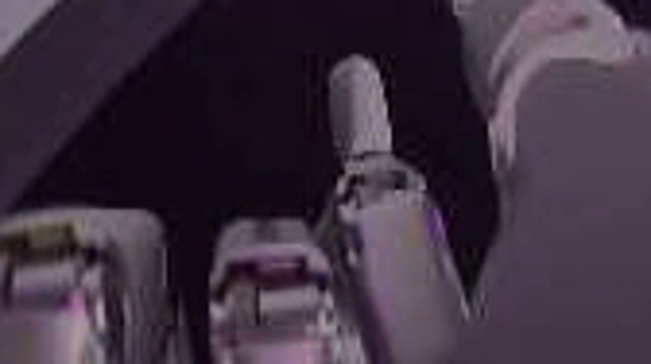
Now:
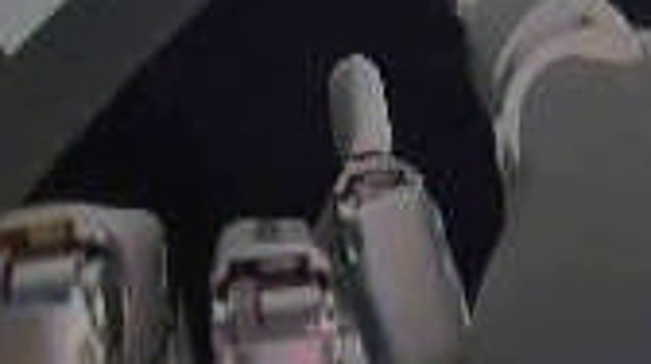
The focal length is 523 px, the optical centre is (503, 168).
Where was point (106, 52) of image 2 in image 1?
[93, 57]
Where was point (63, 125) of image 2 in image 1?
[51, 130]
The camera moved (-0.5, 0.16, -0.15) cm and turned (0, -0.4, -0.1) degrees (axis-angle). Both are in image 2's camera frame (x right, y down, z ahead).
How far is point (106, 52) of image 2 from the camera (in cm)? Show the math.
In image 1: (93, 57)
Lens distortion: too large to triangulate
Depth by eye ≈ 23.2 cm
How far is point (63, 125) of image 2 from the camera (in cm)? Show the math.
In image 1: (51, 130)
Lens distortion: too large to triangulate
Depth by eye ≈ 22.5 cm
